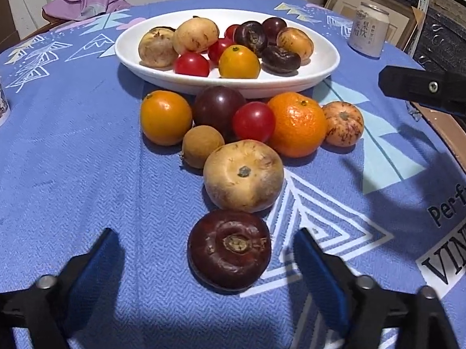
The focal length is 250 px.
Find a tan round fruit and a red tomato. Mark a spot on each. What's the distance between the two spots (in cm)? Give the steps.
Tan round fruit: at (201, 140), depth ≈ 15.1 cm
Red tomato: at (254, 121), depth ≈ 14.3 cm
Difference across the image ≈ 3.3 cm
Depth difference = 15.1 - 14.3 = 0.8 cm
Straight-line distance = √(difference across the image² + depth difference²) = √(3.3² + 0.8²) = 3.4 cm
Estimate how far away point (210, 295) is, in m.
0.114
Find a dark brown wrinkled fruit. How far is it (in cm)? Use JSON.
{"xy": [230, 243], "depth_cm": 11.3}
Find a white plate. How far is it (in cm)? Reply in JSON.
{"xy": [324, 59], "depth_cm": 24.5}
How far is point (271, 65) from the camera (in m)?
0.233
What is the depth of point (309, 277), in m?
0.091
